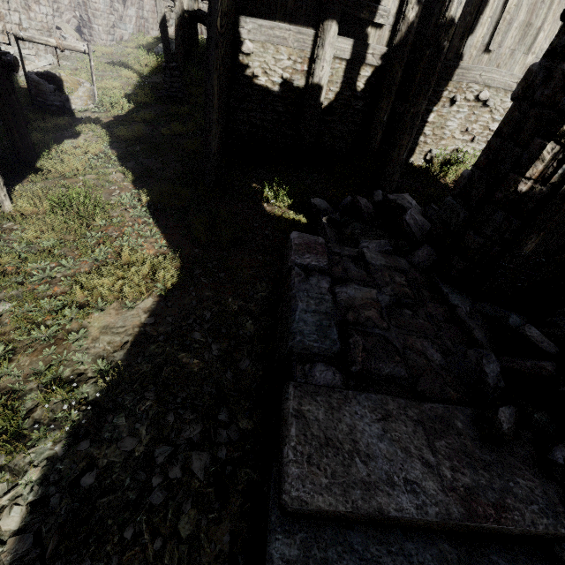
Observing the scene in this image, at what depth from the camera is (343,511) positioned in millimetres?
1758

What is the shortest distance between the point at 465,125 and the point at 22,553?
42.6ft

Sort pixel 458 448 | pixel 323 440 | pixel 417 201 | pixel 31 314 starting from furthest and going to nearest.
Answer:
1. pixel 417 201
2. pixel 31 314
3. pixel 458 448
4. pixel 323 440

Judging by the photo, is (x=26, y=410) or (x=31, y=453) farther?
(x=26, y=410)

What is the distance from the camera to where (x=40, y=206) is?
18.2 ft

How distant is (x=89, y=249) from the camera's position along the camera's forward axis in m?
5.05

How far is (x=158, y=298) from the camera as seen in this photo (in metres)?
4.38

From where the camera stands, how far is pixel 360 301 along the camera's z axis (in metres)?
3.46

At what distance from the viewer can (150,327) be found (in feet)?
13.0

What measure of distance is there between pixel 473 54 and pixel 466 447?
10.5 metres

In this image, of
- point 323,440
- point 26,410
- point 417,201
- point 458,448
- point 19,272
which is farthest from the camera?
point 417,201

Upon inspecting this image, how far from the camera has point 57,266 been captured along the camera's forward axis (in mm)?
4664

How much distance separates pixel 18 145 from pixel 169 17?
25.5 meters

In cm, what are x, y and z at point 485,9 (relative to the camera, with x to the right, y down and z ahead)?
(535, -719, 743)

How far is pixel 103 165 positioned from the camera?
7.50m

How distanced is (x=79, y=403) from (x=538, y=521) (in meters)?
4.19

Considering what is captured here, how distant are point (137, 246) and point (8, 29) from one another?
55.5ft

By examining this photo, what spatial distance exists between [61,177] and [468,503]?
9.34m

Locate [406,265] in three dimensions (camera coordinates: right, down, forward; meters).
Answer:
(1.97, -0.27, 4.48)

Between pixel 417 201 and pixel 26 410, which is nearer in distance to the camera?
pixel 26 410

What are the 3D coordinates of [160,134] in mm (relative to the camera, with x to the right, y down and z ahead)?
(-4102, -4960, 9477)

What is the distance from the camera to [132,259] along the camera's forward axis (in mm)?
4719

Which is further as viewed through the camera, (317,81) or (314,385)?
(317,81)
